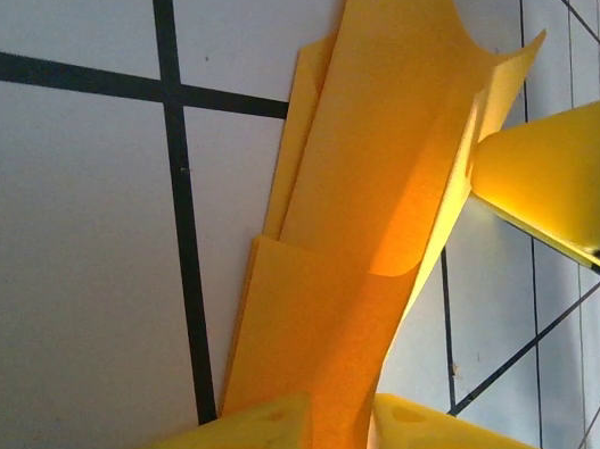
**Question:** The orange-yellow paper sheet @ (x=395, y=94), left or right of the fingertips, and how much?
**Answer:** 1.5 cm to the right

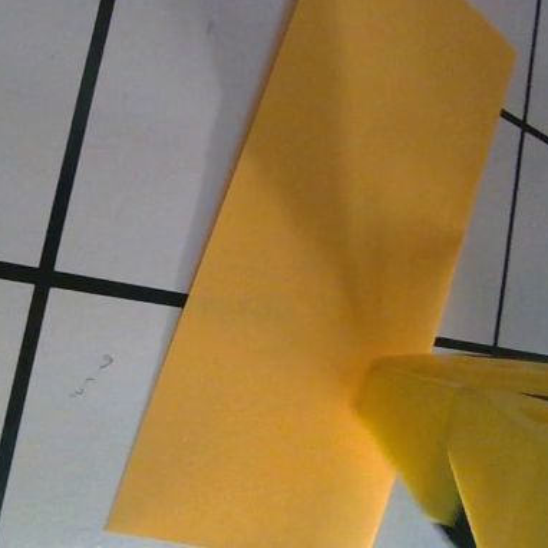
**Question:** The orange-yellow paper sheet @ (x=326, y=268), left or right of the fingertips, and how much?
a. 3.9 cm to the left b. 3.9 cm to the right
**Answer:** b

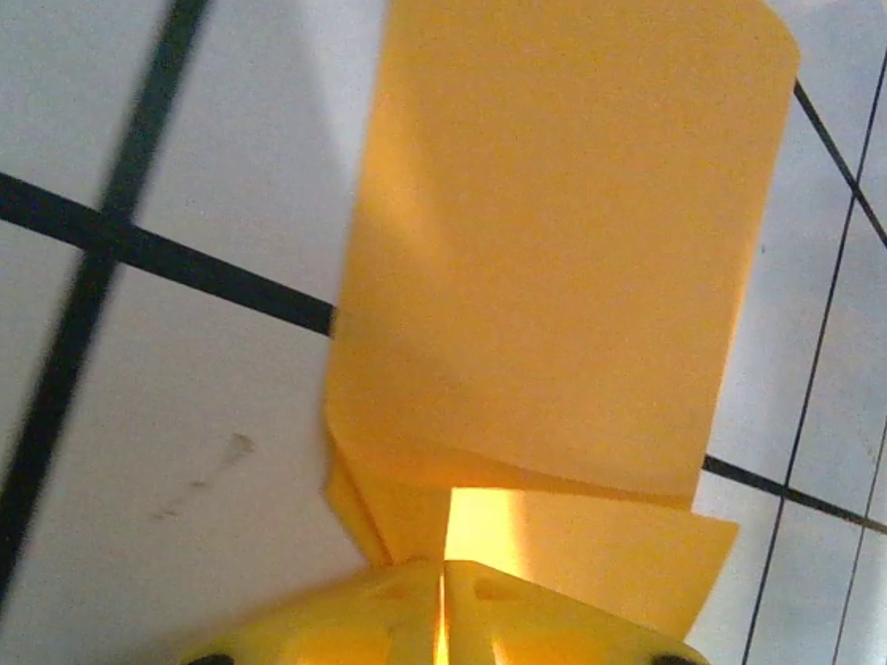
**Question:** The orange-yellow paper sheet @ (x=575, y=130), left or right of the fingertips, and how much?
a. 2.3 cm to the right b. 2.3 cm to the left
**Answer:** a

